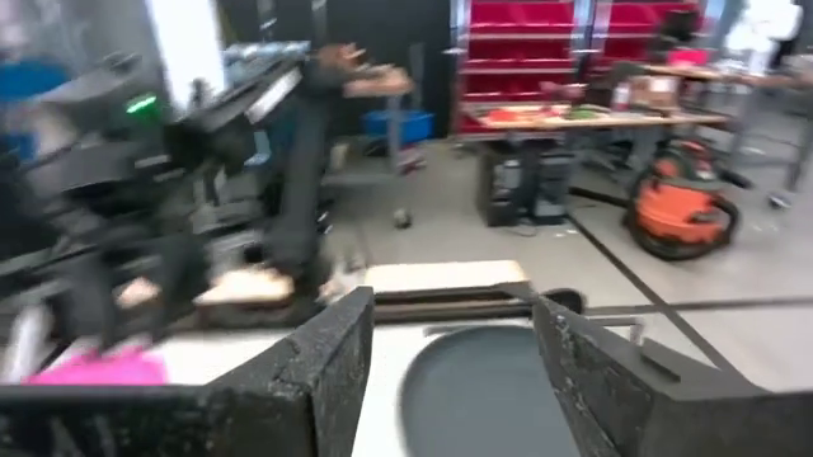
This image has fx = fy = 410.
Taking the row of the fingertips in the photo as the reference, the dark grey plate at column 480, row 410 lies below it.
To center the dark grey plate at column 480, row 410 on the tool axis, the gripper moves 7.5 cm right and 31.8 cm down.
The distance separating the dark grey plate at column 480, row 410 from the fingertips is 43.6 cm.
